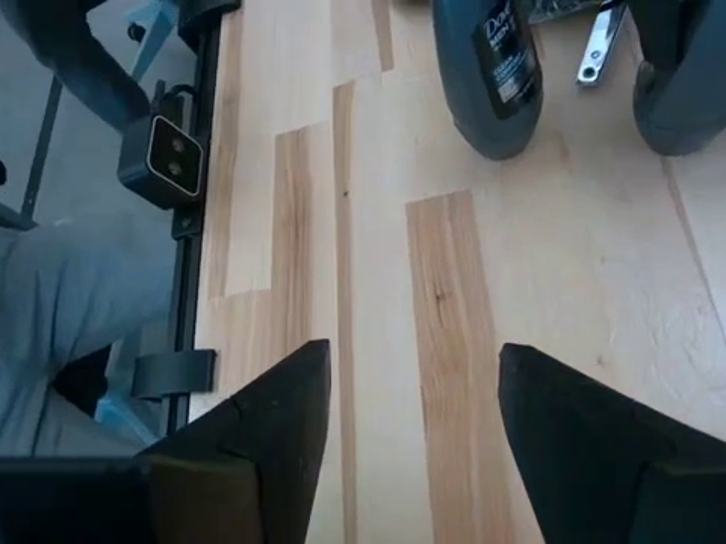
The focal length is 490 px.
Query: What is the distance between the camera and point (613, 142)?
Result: approximately 24.9 cm
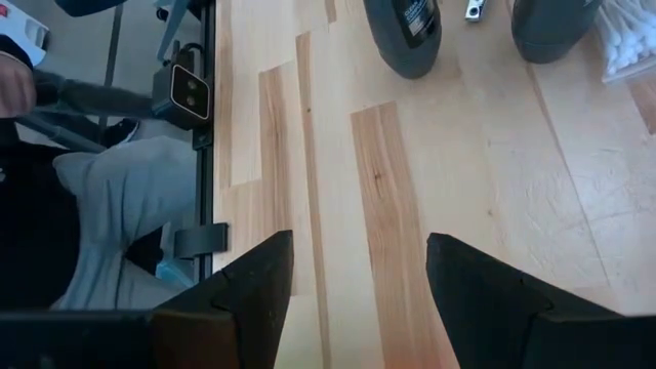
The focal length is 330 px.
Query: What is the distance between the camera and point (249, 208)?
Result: approximately 28.9 cm
